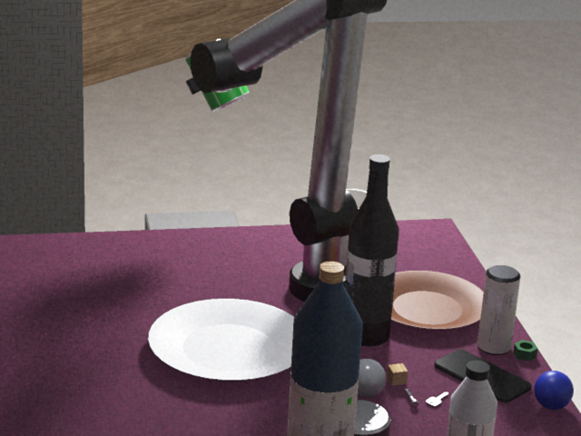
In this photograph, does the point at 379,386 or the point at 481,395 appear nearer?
the point at 481,395

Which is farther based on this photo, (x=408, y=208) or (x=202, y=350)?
(x=408, y=208)

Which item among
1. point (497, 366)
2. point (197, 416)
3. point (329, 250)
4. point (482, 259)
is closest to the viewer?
point (197, 416)

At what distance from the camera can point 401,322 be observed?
7.440 feet

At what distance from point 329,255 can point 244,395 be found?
340 mm

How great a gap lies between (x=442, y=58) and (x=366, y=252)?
429.7cm

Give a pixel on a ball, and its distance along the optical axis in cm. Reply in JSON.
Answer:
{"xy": [554, 390], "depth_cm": 206.4}

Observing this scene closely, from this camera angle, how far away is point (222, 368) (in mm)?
2150

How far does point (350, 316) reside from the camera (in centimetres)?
179.9

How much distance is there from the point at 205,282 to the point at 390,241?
381 millimetres

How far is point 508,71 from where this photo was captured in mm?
6251

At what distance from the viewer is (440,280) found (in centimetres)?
241.9

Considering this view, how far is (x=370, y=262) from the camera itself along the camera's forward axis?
7.137 ft

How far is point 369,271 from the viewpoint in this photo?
218.1 centimetres

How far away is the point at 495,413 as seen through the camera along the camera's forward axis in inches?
73.79

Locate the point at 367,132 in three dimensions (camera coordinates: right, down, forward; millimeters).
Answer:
(294, -329, 5523)

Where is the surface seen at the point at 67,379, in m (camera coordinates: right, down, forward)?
(-0.326, 0.236, 2.109)

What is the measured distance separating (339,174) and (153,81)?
12.264ft
